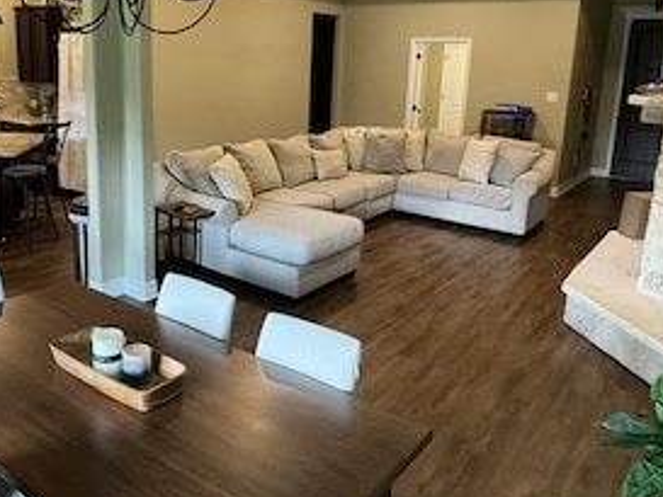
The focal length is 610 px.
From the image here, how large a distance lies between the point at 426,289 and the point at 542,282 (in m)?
0.97

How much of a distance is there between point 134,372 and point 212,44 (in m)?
5.75

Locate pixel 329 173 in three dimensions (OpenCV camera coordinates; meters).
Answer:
(-0.08, -0.82, 6.37)

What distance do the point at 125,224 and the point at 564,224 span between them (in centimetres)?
476

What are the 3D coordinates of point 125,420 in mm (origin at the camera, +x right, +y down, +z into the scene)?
(-579, 460, 1679)

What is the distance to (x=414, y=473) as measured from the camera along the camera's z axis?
2783 millimetres

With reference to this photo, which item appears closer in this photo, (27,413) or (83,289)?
(27,413)

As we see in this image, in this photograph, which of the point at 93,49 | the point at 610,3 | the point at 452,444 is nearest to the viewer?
the point at 452,444

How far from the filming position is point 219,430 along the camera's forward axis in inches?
65.7

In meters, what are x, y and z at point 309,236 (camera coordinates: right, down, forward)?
(-0.19, -0.11, 4.32)

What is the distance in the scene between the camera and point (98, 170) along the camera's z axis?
3.95 meters

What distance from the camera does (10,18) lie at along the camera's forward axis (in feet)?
23.0

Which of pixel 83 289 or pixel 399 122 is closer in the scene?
pixel 83 289

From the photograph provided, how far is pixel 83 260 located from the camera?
173 inches

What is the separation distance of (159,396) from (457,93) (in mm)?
7402

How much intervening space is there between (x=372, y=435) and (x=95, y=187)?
117 inches

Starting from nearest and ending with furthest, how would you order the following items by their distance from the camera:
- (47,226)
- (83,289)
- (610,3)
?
1. (83,289)
2. (47,226)
3. (610,3)

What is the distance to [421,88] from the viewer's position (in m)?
8.63

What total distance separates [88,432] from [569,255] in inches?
198

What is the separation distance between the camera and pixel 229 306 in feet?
7.40

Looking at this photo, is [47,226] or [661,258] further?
[47,226]

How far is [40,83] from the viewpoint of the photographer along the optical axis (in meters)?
7.21

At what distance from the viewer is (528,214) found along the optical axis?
6.27 meters
